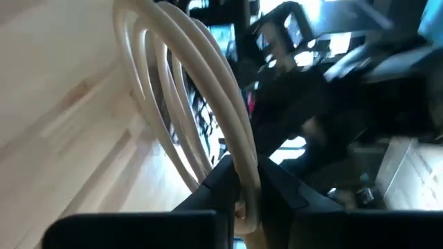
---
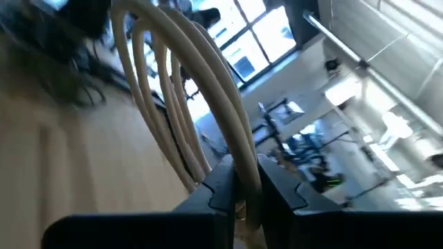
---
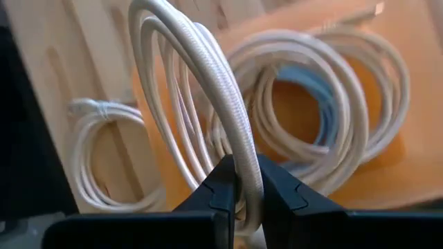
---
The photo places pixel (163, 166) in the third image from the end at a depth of 48.9 centimetres.
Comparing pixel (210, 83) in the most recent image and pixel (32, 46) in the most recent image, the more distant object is pixel (32, 46) in the most recent image.
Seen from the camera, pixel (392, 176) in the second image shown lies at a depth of 384.5 centimetres.
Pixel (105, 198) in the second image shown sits 41.7 centimetres from the camera.
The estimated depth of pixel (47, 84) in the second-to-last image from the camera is 47.0 centimetres.
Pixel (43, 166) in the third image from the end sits 23.3 centimetres from the camera.
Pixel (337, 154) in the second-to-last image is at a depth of 428.1 centimetres.
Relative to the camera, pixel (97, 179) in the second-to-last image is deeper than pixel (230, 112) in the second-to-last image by 35.0 centimetres.
